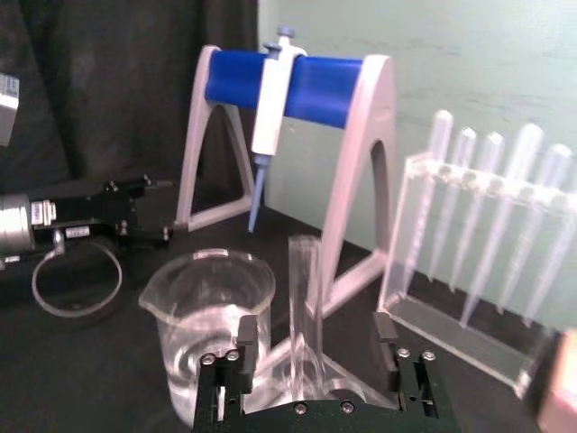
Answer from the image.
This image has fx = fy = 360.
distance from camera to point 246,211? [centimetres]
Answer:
67.0cm.
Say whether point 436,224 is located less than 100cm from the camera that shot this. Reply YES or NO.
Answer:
YES.
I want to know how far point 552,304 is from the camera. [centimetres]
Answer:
66.3cm.
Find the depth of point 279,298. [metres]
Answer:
0.454m.
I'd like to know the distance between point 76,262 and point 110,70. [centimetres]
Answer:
44.0cm.
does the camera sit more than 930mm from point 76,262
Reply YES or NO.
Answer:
NO.
